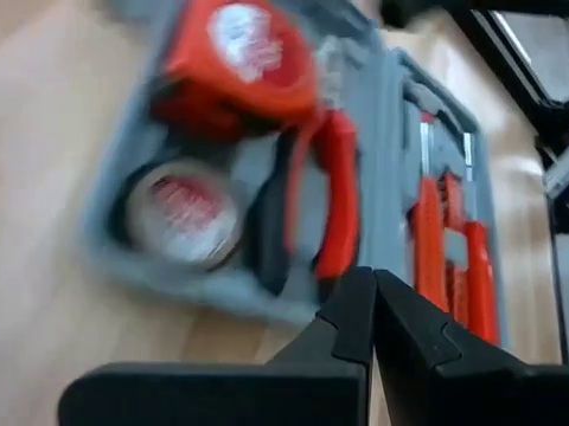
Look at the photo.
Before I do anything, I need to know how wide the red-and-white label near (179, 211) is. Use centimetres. About 3.3 cm.
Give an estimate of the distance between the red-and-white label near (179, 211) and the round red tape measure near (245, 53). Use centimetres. About 6.6 cm.
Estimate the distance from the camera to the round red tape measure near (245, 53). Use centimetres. About 15.0 cm.
